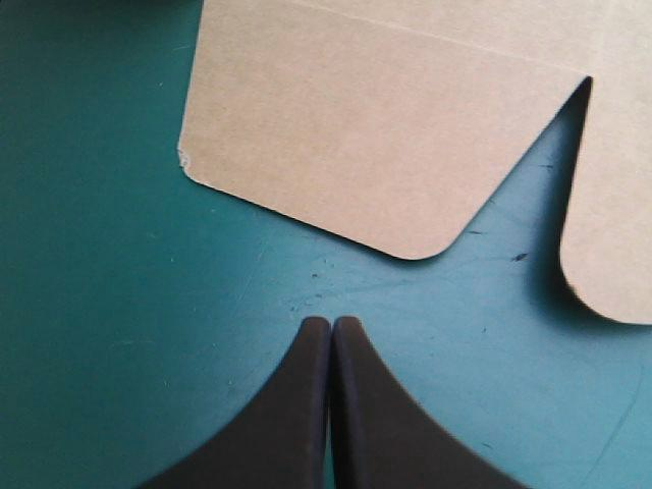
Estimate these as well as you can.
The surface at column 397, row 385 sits nine centimetres from the camera.
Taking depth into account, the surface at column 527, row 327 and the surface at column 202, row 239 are thirteen centimetres apart.
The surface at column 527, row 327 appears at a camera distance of nineteen centimetres.
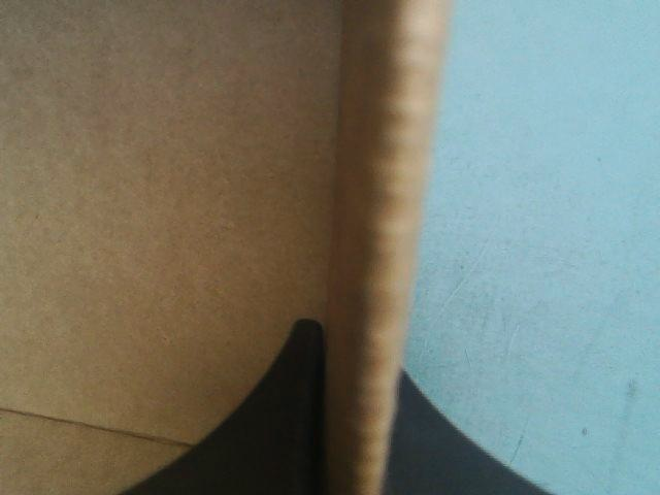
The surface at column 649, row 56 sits thirty-six centimetres from the camera.
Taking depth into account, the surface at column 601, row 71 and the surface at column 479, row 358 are twenty-two centimetres apart.
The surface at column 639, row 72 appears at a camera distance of thirty-five centimetres.
